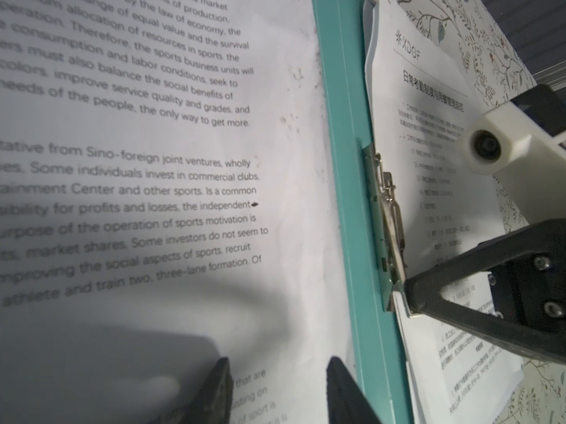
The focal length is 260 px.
> To line the tool tip up with the sheet at (106, 151), do you move up or down in the image?
Up
> In gripper-forward terms, how far away is the sheets at (429, 111) from the tips? Answer in inches.
About 6.7 inches
> how much do i slide the jaws over and up or down so they're lined up on the sheets at (429, 111)
Answer in inches.
5.1 inches right and 2.7 inches up
> left or right of the gripper, the sheet at (106, 151)?
Left
> Give the along-axis distance from the fingertip plane to the sheet at (106, 151). Answer in inches.
About 1.1 inches
